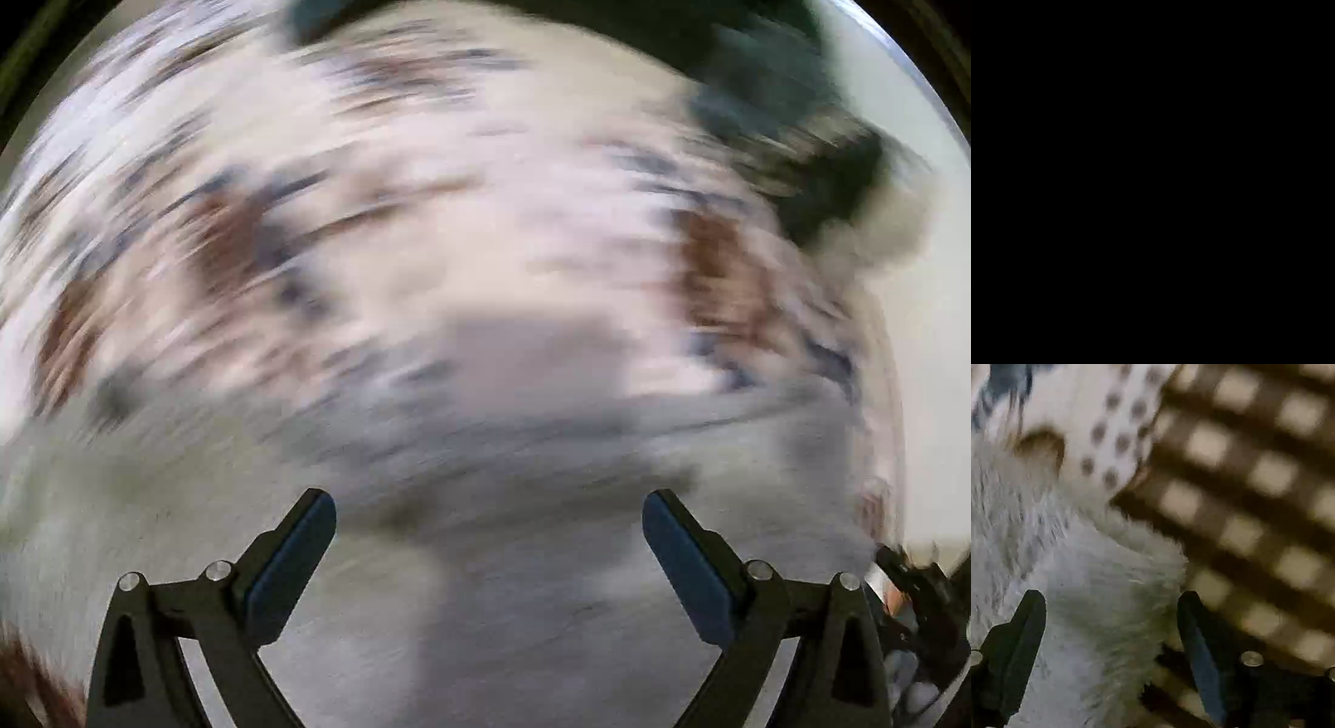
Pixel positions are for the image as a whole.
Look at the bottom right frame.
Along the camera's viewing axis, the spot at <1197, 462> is 17 centimetres out.
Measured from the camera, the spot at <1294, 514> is 15 centimetres away.
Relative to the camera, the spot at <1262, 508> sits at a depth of 16 centimetres.
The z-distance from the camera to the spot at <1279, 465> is 15 centimetres.
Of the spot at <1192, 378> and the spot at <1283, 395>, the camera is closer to the spot at <1283, 395>.
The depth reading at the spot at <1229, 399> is 16 centimetres.
